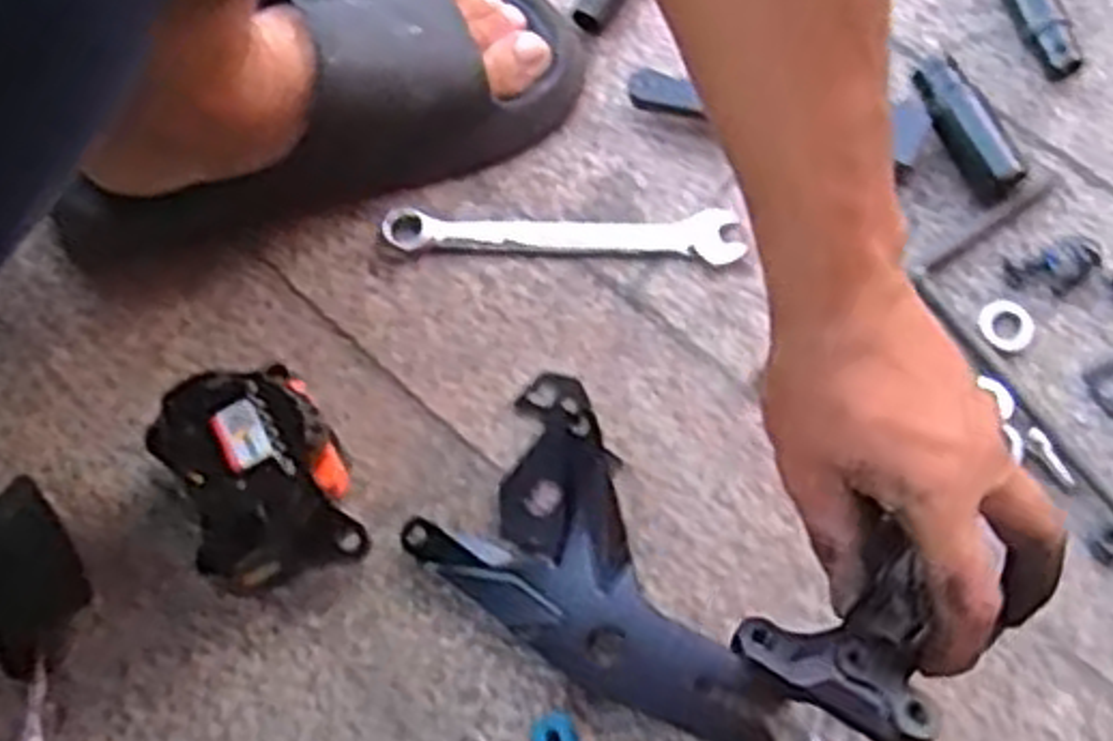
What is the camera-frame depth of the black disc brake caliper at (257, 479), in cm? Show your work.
Edge pixels: (201, 372), (290, 583)
Actual span parallel to the image plane ≈ 9.5 cm
Span in pixels = √((290 - 201)² + (583 - 372)²) = 229 px
Focal length ≈ 1220 px
Depth = focal length × actual span / span in pixels = 1220 × 9.5 / 229 = 50.6 cm
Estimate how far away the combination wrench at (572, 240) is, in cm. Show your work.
Edge pixels: (379, 238), (746, 238)
Actual span parallel to the image plane ≈ 18.0 cm
Span in pixels = 746 - 379 = 367 px
Depth = focal length × actual span / span in pixels = 1220 × 18.0 / 367 = 59.8 cm
